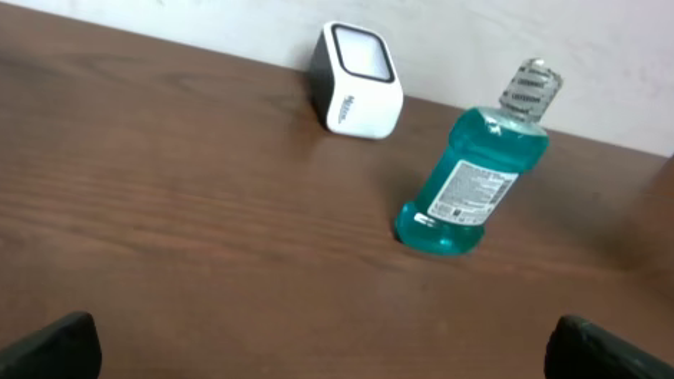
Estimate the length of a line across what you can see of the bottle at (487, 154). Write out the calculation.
Physical span ≈ 17.4 cm
Opposite edges: (417, 249), (550, 69)
Span in the image = √((550 − 417)² + (249 − 69)²) = 224 px
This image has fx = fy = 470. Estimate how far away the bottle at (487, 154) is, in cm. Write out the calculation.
Depth = focal length × physical span ÷ span in the image = 470 × 17.4 ÷ 224 = 36.5 cm
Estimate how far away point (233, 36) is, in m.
0.563
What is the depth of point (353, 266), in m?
0.358
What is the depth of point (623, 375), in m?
0.072
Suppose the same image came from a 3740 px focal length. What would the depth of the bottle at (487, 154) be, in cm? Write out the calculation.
Depth = focal length × physical span ÷ span in the image = 3740 × 17.4 ÷ 224 = 290.5 cm
